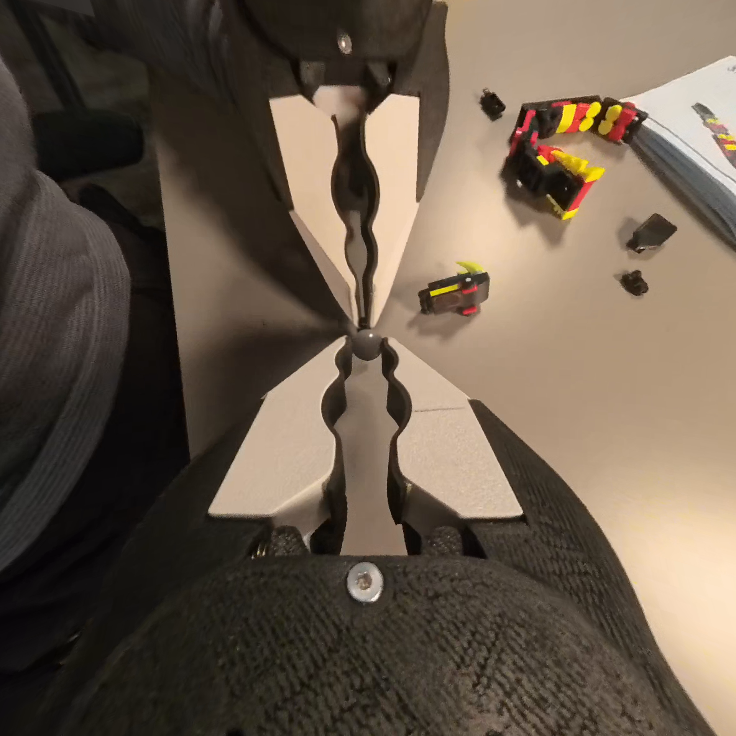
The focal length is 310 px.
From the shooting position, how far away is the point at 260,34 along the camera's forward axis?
118mm

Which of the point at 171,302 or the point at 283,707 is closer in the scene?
the point at 283,707

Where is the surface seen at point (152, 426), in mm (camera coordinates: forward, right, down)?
(243, -169, 46)

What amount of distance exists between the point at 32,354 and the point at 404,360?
217mm

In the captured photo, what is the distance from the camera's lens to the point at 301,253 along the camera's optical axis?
0.204 metres

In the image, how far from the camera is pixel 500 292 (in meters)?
0.186

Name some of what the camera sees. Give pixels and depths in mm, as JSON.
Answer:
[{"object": "instruction booklet", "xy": [693, 159], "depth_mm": 184}]

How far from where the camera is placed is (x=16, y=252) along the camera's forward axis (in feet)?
0.583

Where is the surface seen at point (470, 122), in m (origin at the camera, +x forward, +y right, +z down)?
(0.223, 0.074, -0.177)

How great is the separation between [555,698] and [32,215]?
0.310 m

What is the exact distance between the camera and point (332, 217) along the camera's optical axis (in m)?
0.141

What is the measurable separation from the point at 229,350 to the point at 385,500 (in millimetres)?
127

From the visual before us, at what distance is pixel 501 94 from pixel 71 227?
32.6 cm

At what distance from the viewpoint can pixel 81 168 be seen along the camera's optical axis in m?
0.345

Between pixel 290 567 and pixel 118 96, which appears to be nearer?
pixel 290 567

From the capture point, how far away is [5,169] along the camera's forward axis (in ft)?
0.560

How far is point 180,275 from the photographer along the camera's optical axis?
0.678 feet

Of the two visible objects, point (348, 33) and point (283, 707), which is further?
point (348, 33)
